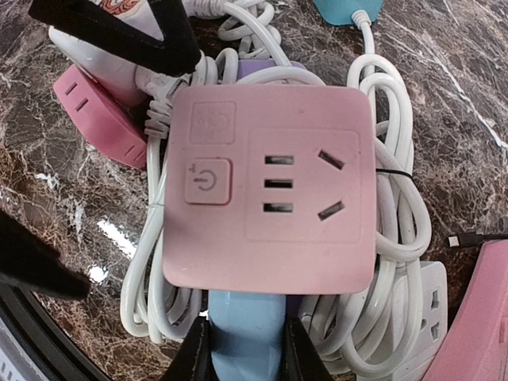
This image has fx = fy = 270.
Input: Counting pixel columns from the left edge, does the pink socket cube at [271, 213] sit in a higher-numbered column than the white plug at [415, 365]?
A: no B: yes
Output: A
Input: Pulled directly away from the camera, would the white plug at [415, 365] lead the way ahead of the light blue plug at [336, 11]?
A: no B: yes
Output: A
Input: Measuring in pixels up from the bottom edge of the photo, is the light blue plug at [336, 11] at a greater height than the pink socket cube at [271, 213]?
A: no B: yes
Output: B
Input: A time-of-flight sensor at the camera times light round trips. Which gives the longer round trip: the light blue plug at [336, 11] or the white plug at [415, 365]?
A: the light blue plug B: the white plug
Output: A
